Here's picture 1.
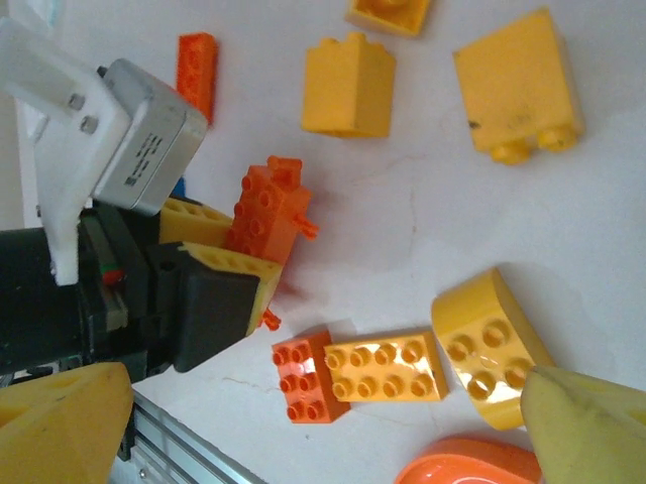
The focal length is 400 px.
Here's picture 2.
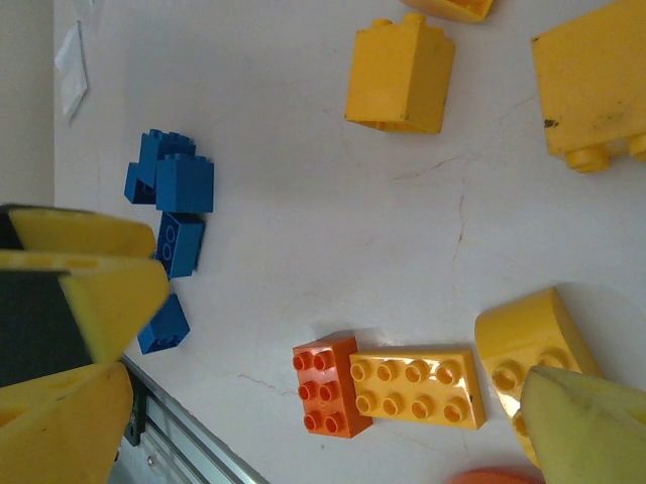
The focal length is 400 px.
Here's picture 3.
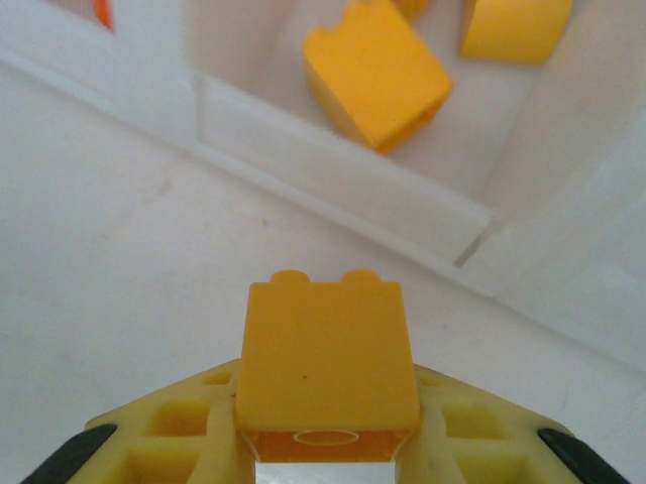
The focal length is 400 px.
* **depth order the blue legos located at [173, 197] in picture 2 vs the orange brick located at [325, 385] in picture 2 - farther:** The blue legos.
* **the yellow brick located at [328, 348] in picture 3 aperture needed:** 0.030 m.
